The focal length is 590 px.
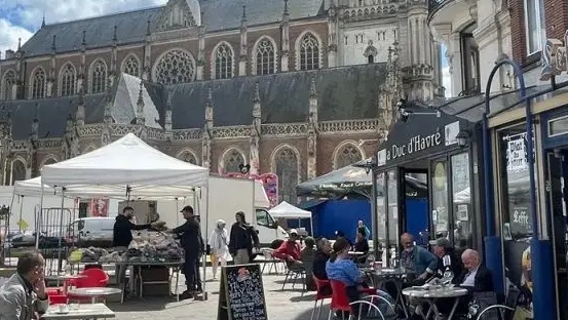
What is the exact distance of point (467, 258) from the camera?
266 inches

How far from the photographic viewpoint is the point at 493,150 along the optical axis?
7901 millimetres

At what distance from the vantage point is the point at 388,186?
38.8 ft

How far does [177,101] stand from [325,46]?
1204cm

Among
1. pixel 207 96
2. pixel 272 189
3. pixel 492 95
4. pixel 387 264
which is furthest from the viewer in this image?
pixel 207 96

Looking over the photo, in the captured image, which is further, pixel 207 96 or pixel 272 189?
pixel 207 96

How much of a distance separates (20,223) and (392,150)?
41.8 feet

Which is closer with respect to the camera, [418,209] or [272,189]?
[418,209]

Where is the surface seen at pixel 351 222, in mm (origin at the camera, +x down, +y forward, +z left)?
(2939, 28138, -3210)

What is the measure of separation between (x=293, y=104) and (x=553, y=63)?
3342cm

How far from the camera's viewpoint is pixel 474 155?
27.3 feet

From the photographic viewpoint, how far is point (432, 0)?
13917mm

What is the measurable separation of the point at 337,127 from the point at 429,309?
30875mm

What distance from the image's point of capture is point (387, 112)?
3561 cm

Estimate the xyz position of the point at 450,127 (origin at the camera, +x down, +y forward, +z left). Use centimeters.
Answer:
(-49, 896, -252)

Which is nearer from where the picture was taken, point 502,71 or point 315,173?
point 502,71

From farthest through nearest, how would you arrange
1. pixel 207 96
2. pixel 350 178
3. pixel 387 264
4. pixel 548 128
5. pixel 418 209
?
pixel 207 96 → pixel 418 209 → pixel 350 178 → pixel 387 264 → pixel 548 128

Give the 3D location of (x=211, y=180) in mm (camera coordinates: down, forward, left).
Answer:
(682, 20174, 2495)

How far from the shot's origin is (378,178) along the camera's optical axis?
41.2ft

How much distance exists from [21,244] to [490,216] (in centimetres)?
2045

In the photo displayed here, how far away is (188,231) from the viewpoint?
1107cm

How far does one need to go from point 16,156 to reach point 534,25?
42051 mm

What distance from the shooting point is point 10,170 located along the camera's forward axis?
4437cm
